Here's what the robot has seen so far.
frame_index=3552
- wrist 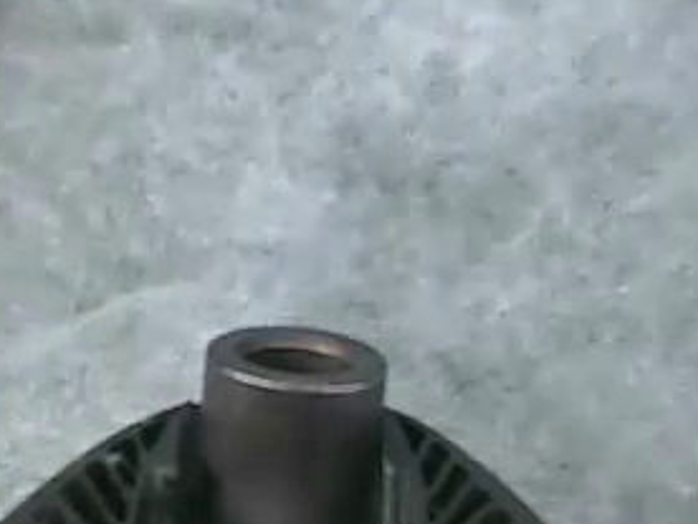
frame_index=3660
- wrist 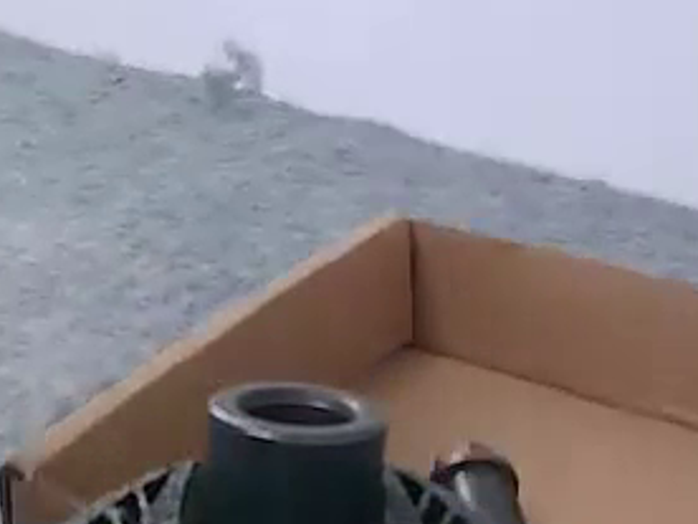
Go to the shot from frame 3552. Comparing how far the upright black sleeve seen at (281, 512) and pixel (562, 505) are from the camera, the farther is pixel (562, 505).
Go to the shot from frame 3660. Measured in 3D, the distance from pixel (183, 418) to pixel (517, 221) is 21 centimetres.
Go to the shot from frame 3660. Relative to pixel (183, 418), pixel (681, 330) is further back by 5 centimetres.
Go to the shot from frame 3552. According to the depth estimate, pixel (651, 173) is 15 centimetres from the camera.
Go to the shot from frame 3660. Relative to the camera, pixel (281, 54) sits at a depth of 52 centimetres.
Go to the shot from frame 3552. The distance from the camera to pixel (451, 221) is 15 centimetres.
